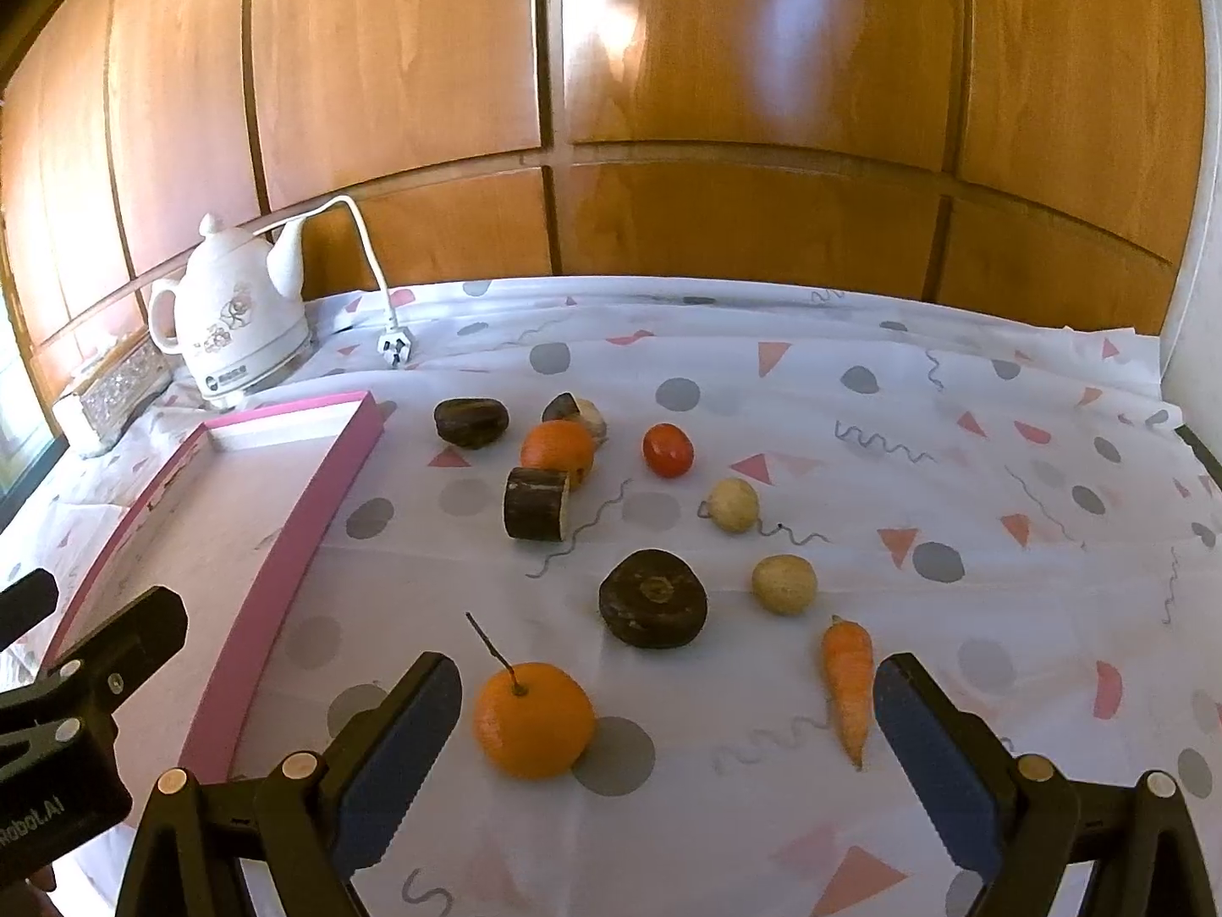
Quick check: width of the dark oval fruit at (651, 601) (cm)?
Answer: 4.3
Find the distance between the carrot and the camera. (Unit: cm)
Answer: 18.8
distance the red tomato at (669, 452) and the dark oval fruit at (651, 601)
(Unit: cm)
Answer: 10.4
